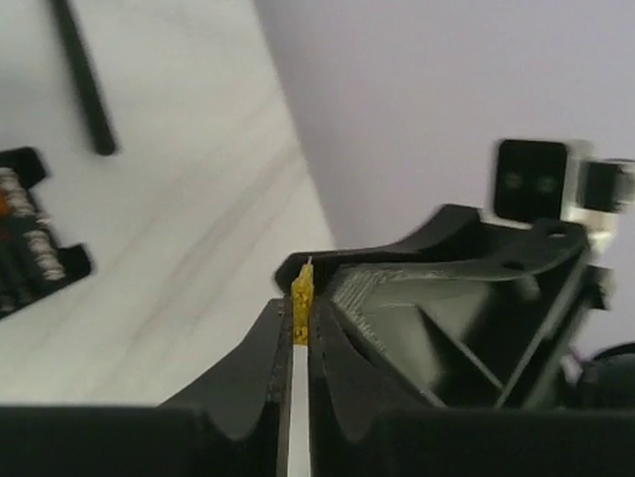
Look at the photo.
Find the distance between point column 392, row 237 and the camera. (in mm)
721 mm

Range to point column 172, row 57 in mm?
529 mm

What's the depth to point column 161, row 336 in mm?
411 mm

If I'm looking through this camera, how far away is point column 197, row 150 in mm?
518 mm

